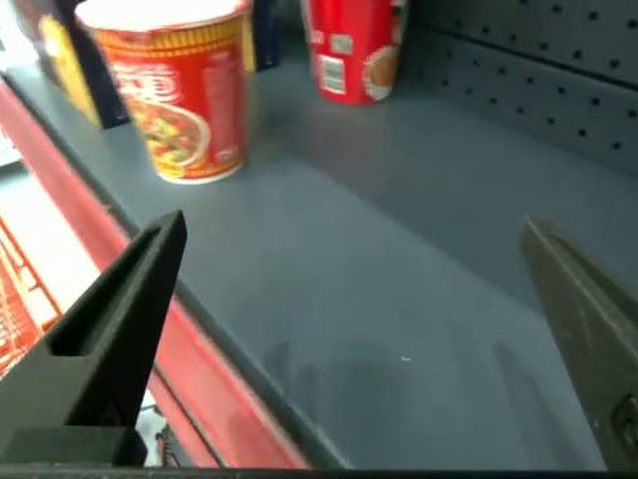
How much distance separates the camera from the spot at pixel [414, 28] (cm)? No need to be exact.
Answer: Roughly 39 centimeters.
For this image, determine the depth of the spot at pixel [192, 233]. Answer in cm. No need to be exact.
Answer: Close to 28 centimeters.
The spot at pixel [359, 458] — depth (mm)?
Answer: The spot at pixel [359, 458] sits about 179 millimeters away.
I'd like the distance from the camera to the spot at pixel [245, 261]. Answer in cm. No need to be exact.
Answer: Looks like 26 centimeters.
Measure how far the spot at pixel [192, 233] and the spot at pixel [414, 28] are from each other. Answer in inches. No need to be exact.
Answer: approx 11 inches
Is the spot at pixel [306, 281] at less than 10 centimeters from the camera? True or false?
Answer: False.
